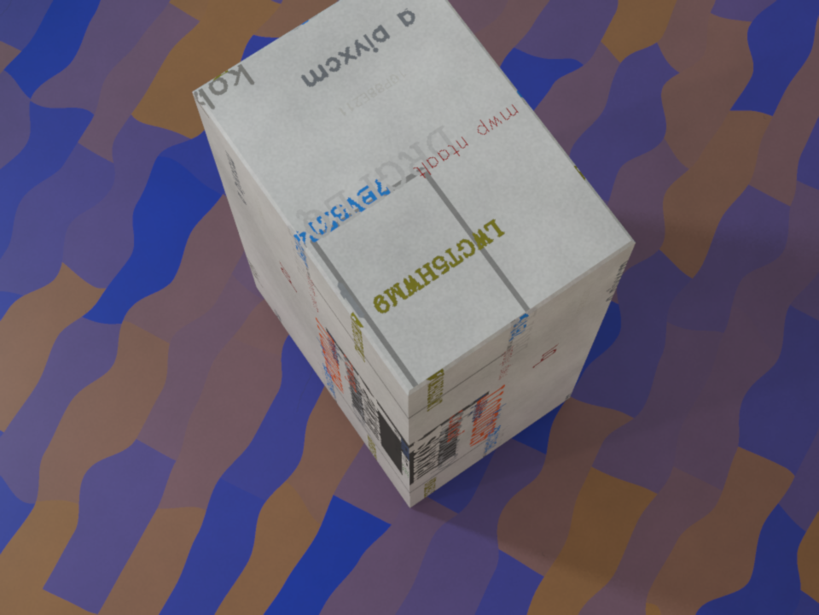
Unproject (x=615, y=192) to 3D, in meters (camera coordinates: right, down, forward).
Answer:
(0.070, -0.039, 0.521)

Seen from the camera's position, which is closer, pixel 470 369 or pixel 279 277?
pixel 470 369

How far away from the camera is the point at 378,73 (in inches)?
14.27

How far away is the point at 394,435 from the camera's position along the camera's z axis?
408 millimetres

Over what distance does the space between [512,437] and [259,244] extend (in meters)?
0.119

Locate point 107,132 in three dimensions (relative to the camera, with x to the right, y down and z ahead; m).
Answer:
(-0.104, -0.060, 0.528)

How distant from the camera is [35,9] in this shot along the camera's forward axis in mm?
541

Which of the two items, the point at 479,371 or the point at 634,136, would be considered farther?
the point at 634,136

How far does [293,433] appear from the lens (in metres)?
0.497

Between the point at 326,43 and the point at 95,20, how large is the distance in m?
0.201

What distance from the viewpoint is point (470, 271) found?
34.8 cm

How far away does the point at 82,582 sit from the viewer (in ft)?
1.588

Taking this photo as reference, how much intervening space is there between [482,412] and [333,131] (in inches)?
3.98

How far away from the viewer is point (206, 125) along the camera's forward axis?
0.375 m

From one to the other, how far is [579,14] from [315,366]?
160 millimetres

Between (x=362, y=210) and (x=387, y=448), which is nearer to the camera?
(x=362, y=210)

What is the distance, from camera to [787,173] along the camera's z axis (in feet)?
1.715
